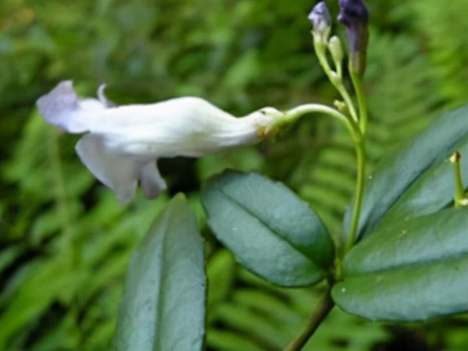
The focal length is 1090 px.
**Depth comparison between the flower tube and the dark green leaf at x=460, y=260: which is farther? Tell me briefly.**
The flower tube is the farther one.

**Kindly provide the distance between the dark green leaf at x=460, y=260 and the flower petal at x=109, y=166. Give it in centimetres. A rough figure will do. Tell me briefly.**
approx 7 centimetres

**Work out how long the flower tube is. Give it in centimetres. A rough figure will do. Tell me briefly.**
Probably 4 centimetres.

